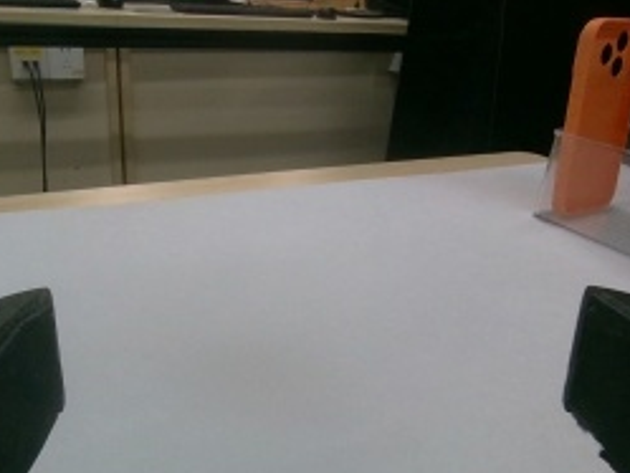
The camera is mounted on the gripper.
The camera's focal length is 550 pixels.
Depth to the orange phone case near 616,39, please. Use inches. About 16.5 inches
